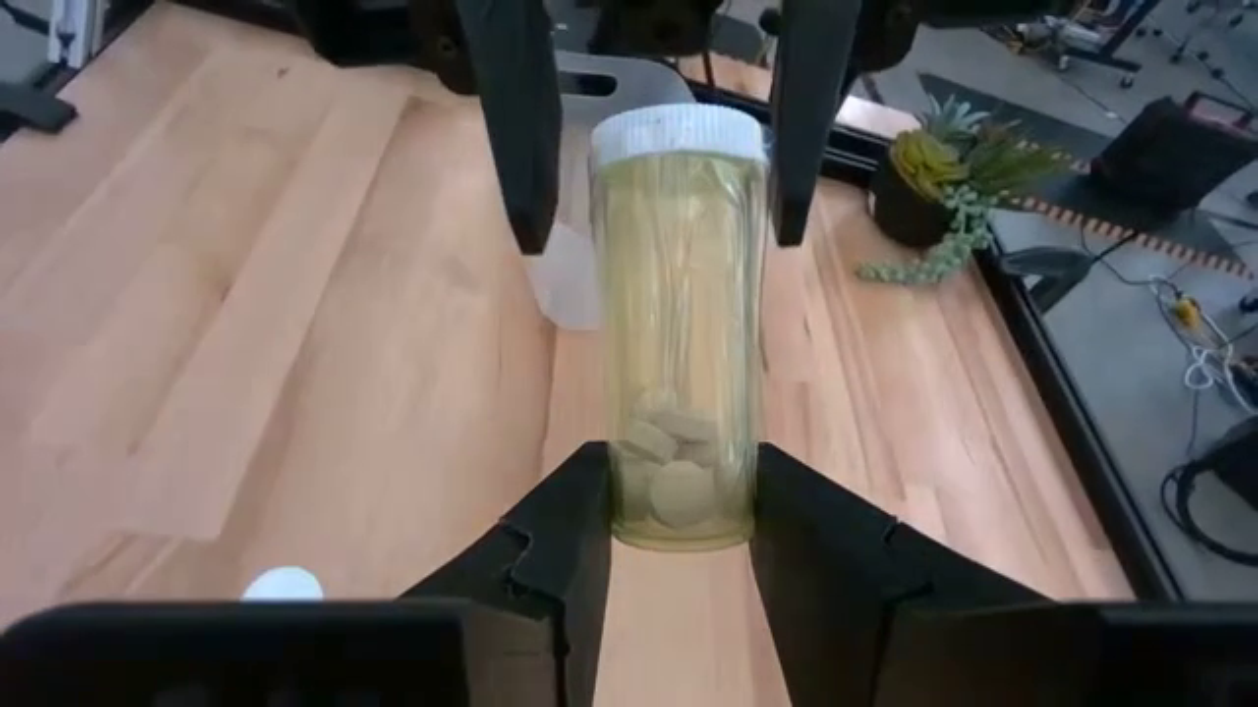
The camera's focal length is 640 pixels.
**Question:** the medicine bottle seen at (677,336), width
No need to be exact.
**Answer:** ~2cm.

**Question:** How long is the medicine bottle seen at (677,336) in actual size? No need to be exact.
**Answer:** ~6cm.

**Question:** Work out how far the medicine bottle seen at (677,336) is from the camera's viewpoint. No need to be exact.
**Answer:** ~9cm.

